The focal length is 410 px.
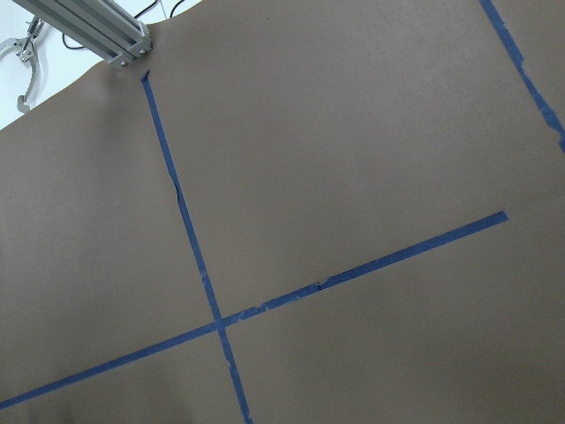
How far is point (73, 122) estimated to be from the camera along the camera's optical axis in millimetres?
594

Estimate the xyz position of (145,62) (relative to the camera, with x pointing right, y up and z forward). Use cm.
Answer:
(-19.0, 20.3, 55.9)

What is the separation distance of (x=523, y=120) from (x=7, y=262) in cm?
69.4

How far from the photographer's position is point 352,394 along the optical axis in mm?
411

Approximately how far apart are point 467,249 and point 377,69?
212 millimetres

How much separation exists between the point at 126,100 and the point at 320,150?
0.292 meters

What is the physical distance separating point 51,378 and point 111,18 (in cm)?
47.1

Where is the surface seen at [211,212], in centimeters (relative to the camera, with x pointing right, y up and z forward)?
(-8.8, -0.2, 49.6)

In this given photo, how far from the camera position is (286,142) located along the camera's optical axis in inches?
18.60

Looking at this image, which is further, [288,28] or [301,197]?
[288,28]

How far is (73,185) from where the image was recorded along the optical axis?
57.8cm

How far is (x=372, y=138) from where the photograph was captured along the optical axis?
437 mm

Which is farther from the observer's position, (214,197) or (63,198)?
(63,198)

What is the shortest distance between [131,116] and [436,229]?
0.418 m

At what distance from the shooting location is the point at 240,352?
0.459 metres

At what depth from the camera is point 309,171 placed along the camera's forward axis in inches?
18.03

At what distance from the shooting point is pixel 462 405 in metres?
0.376

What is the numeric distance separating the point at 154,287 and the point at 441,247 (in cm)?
34.1

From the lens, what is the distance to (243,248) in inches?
18.67

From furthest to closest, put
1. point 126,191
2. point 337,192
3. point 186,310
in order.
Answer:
point 126,191, point 186,310, point 337,192

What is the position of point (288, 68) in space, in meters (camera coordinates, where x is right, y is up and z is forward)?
(0.005, 0.168, 0.484)

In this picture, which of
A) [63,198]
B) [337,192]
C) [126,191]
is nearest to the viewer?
[337,192]

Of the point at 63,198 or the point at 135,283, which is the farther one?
the point at 63,198
